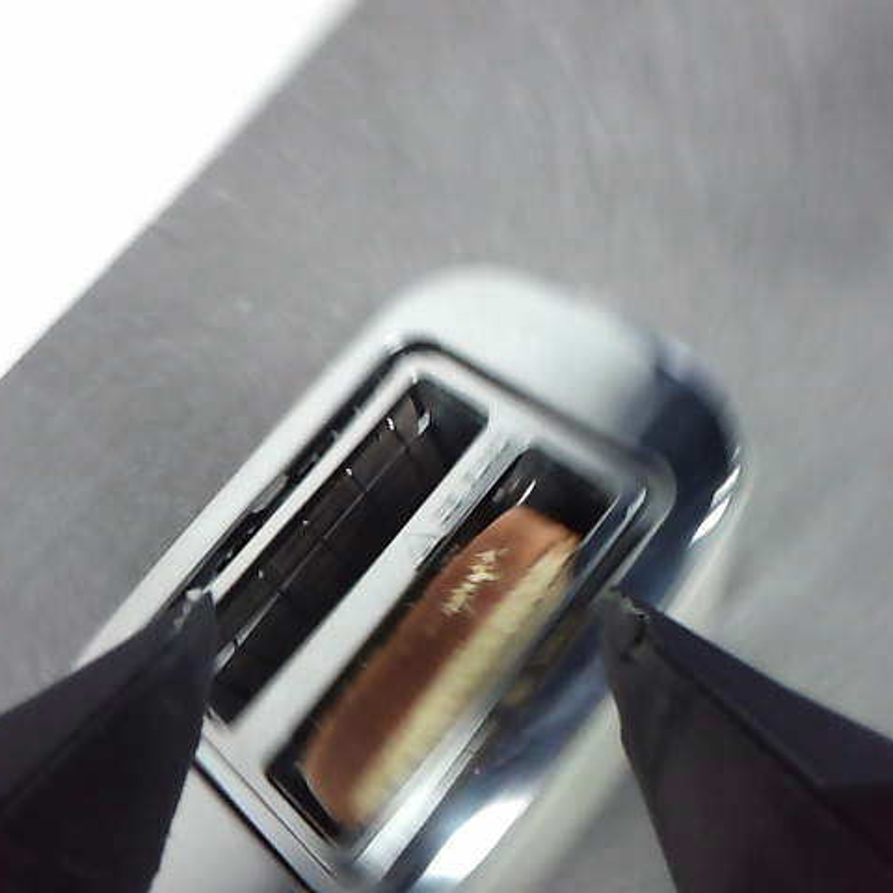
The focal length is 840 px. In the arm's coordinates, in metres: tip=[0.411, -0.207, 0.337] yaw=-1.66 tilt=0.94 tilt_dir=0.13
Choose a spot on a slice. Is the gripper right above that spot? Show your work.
Slice: at (443, 659)
Where the gripper would land: (549, 779)
Error right in the picture ≈ -0.020 m
Error up in the picture ≈ 0.026 m
Picture right, in the arm's axes = (cos(yaw), sin(yaw)) = (cos(-1.66), sin(-1.66)) = (-0.089, -0.996)
Picture up, in the arm's axes = (-sin(yaw), cos(yaw)) = (0.996, -0.089)
Move = error right × picture right + error up × picture up = -0.020 × (-0.089, -0.996) + 0.026 × (0.996, -0.089) = (0.028, 0.018) m
Target = tip + move = (0.411, -0.207) + (0.028, 0.018) = (0.439, -0.189) m
Length of the move = √(0.028² + 0.018²) = 0.033 m
Lined up (within 0.02 m)? 0.033 ≥ 0.02, so no
